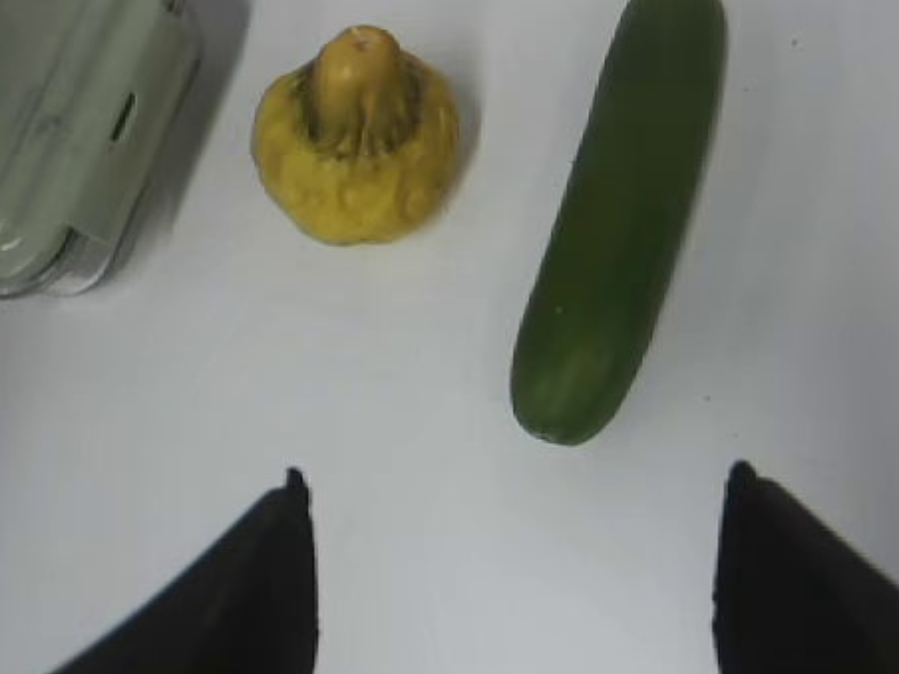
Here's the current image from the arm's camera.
does the cucumber seen at <605, 273> fall within 30 cm of gripper tips
Yes.
